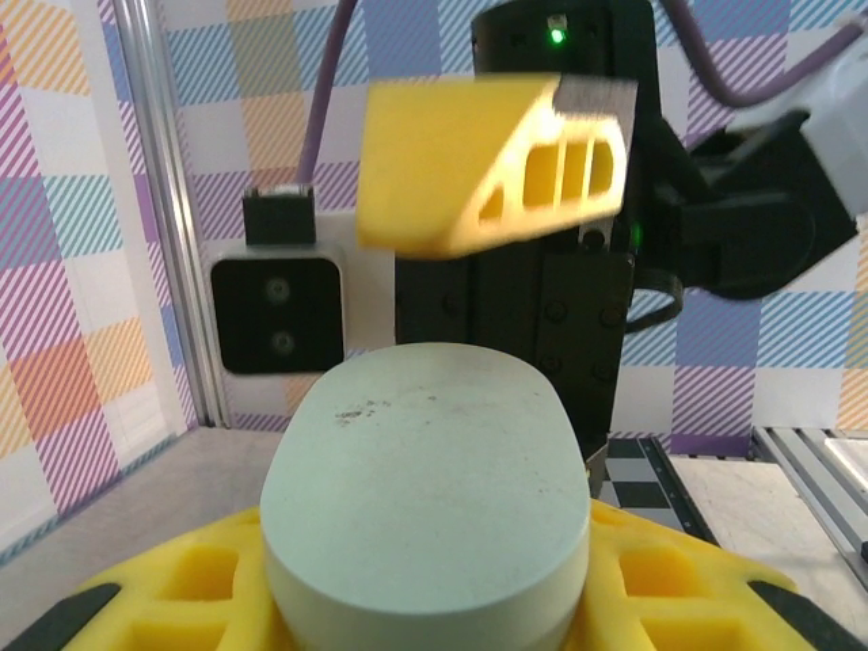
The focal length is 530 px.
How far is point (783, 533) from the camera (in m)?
0.45
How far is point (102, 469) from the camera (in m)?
0.63
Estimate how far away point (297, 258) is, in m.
0.17
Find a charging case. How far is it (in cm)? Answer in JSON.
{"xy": [426, 509], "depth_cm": 5.7}
